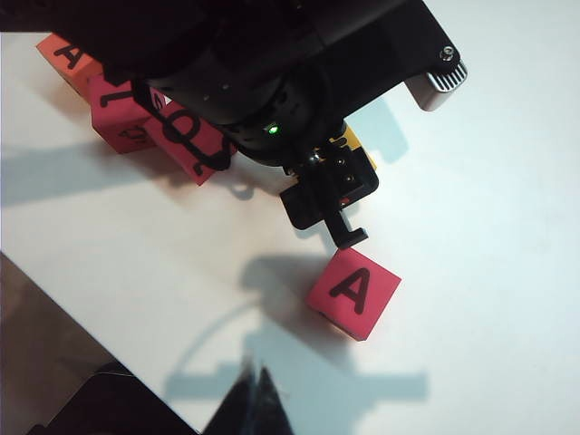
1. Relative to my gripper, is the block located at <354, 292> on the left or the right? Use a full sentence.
Relative to the gripper, the block located at <354, 292> is on the right.
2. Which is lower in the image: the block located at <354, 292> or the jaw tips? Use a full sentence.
The jaw tips are lower in the image.
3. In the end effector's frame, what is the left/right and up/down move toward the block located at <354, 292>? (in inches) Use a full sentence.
In the tool frame, pointing the fingers straight at the block located at <354, 292> calls for a shift of 1.9 inches to the right and 4.7 inches down.
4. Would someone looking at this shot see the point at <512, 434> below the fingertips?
Yes.
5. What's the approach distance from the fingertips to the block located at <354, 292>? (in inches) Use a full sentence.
Measured along the approach axis, the fingertips are short of the block located at <354, 292> by 6.4 inches.
